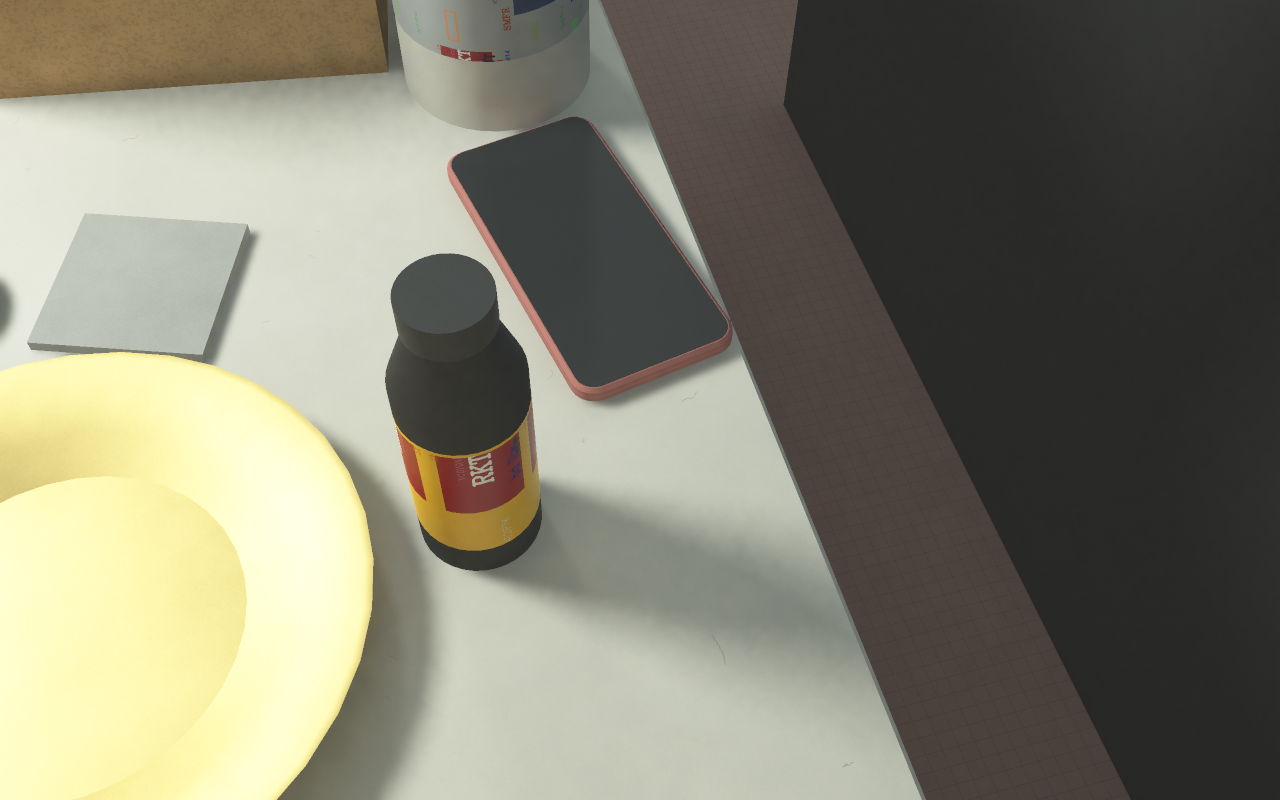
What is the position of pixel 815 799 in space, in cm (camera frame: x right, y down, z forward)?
(5.6, 12.8, 40.8)

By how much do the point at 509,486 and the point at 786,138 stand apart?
1118 mm

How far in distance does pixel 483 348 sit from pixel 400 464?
12.6cm

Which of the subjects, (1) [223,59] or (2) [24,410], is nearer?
(2) [24,410]

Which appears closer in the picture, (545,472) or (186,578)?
(186,578)

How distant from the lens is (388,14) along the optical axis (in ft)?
2.071

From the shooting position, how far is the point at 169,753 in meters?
0.408

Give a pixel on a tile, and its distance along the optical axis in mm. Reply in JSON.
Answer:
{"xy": [141, 287], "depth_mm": 521}

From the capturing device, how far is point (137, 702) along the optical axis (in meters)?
0.419

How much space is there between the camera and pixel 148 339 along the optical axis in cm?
50.5

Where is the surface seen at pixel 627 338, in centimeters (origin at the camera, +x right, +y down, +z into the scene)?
(-0.5, -2.4, 50.5)

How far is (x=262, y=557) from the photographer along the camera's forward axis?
0.447 metres

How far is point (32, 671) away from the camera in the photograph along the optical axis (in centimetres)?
42.4

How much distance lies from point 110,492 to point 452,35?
0.764 ft

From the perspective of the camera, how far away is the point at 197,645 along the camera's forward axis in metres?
0.431

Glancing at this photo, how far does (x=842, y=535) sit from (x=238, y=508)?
2.567 ft

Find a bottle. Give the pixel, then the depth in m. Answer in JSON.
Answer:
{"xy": [463, 414], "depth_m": 0.379}

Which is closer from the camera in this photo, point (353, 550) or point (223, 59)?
point (353, 550)

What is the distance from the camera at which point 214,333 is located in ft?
1.682
